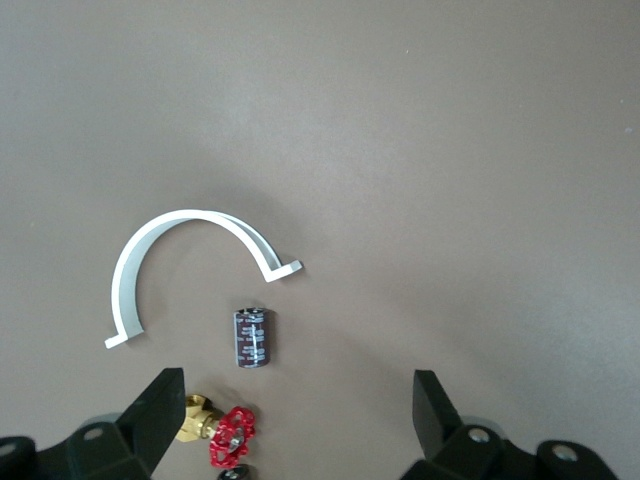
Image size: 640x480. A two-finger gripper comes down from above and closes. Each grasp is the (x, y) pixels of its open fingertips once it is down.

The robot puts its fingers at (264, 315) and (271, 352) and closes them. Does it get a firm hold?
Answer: No

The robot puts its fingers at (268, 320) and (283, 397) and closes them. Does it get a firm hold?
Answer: No

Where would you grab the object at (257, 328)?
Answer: [[233, 334], [282, 334]]

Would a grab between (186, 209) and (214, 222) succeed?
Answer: No

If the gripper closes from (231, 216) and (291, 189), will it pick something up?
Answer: No

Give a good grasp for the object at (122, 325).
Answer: [[165, 206], [177, 236]]

